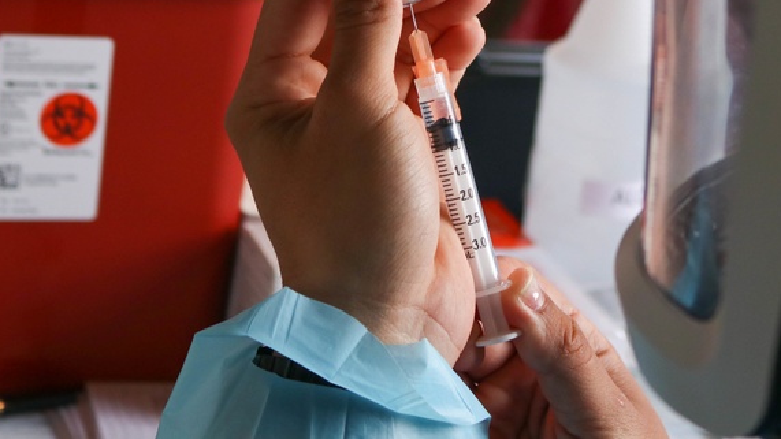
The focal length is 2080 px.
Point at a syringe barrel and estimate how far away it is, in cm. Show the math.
Location: (462, 201)
Edge pixels: (427, 75), (498, 341)
Span in the image = √((498 - 427)² + (341 - 75)²) = 275 px
Physical span ≈ 9.3 cm
Depth = focal length × physical span / span in the image = 2080 × 9.3 / 275 = 70.3 cm
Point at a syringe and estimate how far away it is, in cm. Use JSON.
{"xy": [439, 114], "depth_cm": 70.6}
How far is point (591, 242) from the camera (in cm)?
95.6
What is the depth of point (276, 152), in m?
0.666
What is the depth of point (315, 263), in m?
0.648
